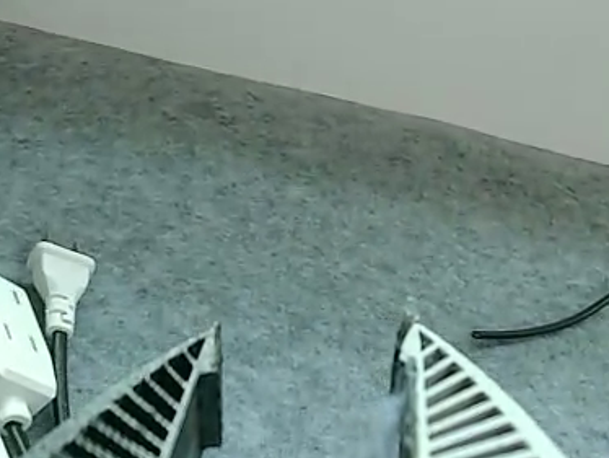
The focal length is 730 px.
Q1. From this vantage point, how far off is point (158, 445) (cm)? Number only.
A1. 10.1

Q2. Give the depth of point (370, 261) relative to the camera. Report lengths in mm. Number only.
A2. 343

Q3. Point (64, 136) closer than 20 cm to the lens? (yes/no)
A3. No

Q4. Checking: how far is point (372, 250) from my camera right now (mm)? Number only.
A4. 351

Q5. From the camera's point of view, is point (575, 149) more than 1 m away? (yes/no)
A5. No

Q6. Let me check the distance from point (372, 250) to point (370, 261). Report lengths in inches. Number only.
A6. 0.4

